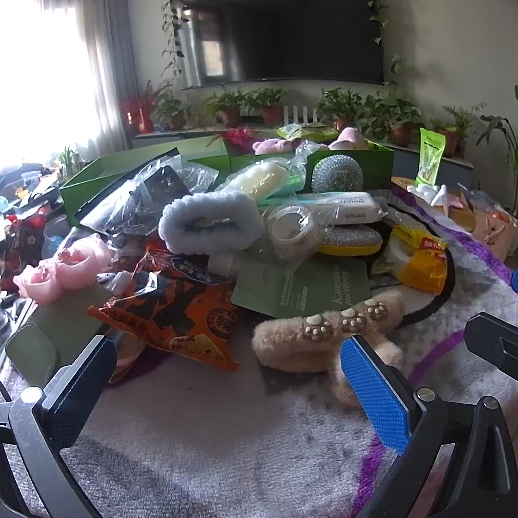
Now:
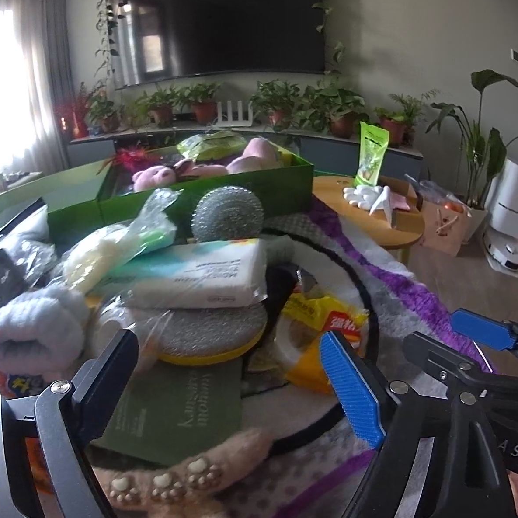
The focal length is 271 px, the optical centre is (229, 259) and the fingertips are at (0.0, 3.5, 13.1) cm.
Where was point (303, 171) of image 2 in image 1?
[386, 155]
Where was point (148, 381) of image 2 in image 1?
[305, 270]
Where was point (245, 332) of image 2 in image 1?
[374, 237]
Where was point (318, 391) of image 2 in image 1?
[421, 290]
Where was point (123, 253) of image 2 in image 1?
[284, 178]
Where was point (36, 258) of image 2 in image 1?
[202, 177]
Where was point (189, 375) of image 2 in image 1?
[333, 270]
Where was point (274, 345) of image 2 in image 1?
[390, 252]
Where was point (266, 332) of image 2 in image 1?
[380, 248]
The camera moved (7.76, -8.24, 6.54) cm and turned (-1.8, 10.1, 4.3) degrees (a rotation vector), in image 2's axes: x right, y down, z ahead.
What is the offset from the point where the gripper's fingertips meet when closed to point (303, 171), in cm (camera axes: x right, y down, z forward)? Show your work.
Same point in image 1: (386, 155)
Lens distortion: too large to triangulate
Depth ≈ 32.7 cm
Right of the camera ≈ 9.5 cm
Down from the camera ≈ -11.4 cm
From the fingertips = (right, down, depth) − fingertips = (9.5, -11.4, 32.7) − (0.0, 3.5, 13.1) = (9.5, -14.9, 19.6) cm
Between the fingers? no
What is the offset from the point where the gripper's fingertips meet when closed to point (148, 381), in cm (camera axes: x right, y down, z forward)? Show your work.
Same point in image 1: (305, 270)
Lens distortion: too large to triangulate
Depth ≈ 16.1 cm
Right of the camera ≈ -5.4 cm
Down from the camera ≈ 8.2 cm
From the fingertips = (right, down, depth) − fingertips = (-5.4, 8.2, 16.1) − (0.0, 3.5, 13.1) = (-5.4, 4.7, 3.0) cm
Between the fingers? no
